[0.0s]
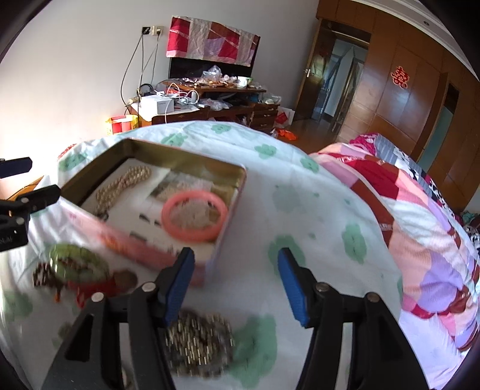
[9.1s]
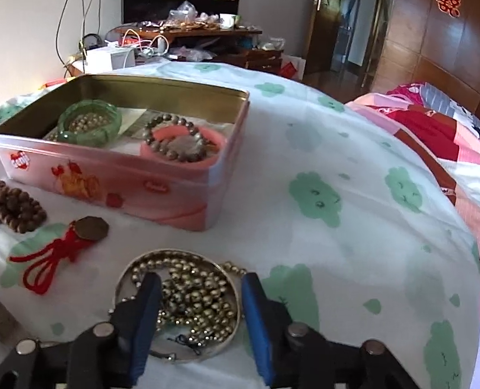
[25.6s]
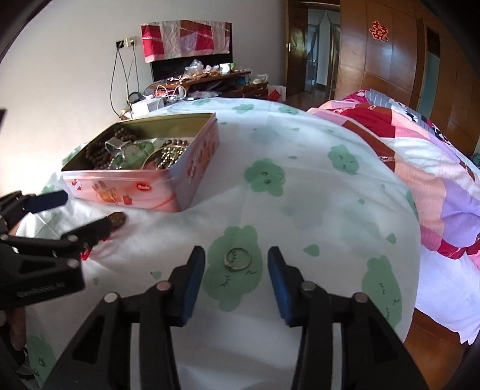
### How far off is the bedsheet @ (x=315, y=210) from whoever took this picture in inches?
6.3 inches

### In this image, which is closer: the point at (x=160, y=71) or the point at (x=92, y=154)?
The point at (x=92, y=154)

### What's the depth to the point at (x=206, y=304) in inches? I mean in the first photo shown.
5.7 inches

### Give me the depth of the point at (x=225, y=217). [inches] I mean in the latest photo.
6.4 inches

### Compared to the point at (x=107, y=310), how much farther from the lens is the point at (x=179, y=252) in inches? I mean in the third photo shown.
3.4 inches

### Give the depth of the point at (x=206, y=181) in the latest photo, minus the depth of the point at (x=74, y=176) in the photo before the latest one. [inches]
1.8 inches

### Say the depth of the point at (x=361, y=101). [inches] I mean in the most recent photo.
31.6 inches

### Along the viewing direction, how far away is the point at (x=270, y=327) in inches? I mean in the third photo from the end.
5.3 inches

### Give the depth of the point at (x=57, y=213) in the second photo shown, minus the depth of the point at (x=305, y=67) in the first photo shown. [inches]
-81.6 inches

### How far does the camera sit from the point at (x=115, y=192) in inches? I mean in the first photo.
8.3 inches

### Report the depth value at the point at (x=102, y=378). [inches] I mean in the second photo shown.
1.8 inches

